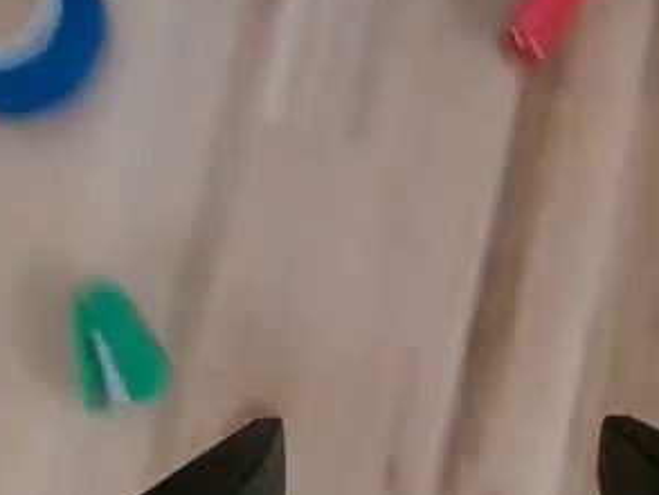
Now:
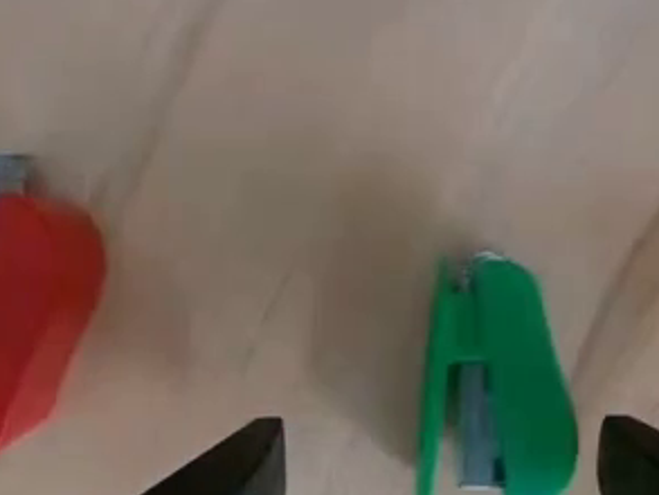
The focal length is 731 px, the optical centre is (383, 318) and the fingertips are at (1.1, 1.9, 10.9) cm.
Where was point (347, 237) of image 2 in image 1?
[28, 294]
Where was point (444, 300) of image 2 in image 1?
[76, 308]
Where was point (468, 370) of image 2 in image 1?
[95, 335]
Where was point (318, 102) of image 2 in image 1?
out of view
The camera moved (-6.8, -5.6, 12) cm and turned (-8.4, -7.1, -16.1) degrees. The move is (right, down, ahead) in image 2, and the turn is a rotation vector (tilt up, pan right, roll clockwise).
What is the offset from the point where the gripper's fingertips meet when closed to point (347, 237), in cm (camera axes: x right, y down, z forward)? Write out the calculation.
Match in image 1: (28, 294)
Lens distortion: small
Corrected for the turn = (28, 294) rotated by (8.4, 7.1, 16.1) degrees = (160, 107)
Shift in x = 160 - 347 = -187 px
Pixels from centre = 160 - 383 = -223 px
Depth = (focal length * move right - pixels from centre * move ahead) / shift = (731 * (-6.8) - (-223) * 12) / (-187) = (-4970.8 - (-2676)) / (-187) = -2294.8 / (-187) = 12.3 cm
Right of the camera = (x - centre x) * depth / focal length = (347 - 383) * 12.3 / 731 = -0.6 cm
Down from the camera = (y - centre y) * depth / focal length = (237 - 318) * 12.3 / 731 = -1.4 cm
From the fingertips = (right, down, depth) - fingertips = (-0.6, -1.4, 12.3) - (1.1, 1.9, 10.9) = (-1.7, -3.3, 1.4) cm
If I closed now, would that point be between the fingertips? no
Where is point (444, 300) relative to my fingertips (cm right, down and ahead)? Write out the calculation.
Match in image 1: (76, 308)
Lens distortion: small
Corrected for the turn = (76, 308) rotated by (8.4, 7.1, 16.1) degrees = (201, 133)
Shift in x = 201 - 444 = -243 px
Pixels from centre = 201 - 383 = -182 px
Depth = (focal length * move right - pixels from centre * move ahead) / shift = (731 * (-6.8) - (-182) * 12) / (-243) = (-4970.8 - (-2184)) / (-243) = -2786.8 / (-243) = 11.5 cm
Right of the camera = (x - centre x) * depth / focal length = (444 - 383) * 11.5 / 731 = 1.0 cm
Down from the camera = (y - centre y) * depth / focal length = (300 - 318) * 11.5 / 731 = -0.3 cm
From the fingertips = (right, down, depth) - fingertips = (1.0, -0.3, 11.5) - (1.1, 1.9, 10.9) = (-0.1, -2.2, 0.6) cm
If I closed now, would that point be between the fingertips? maybe
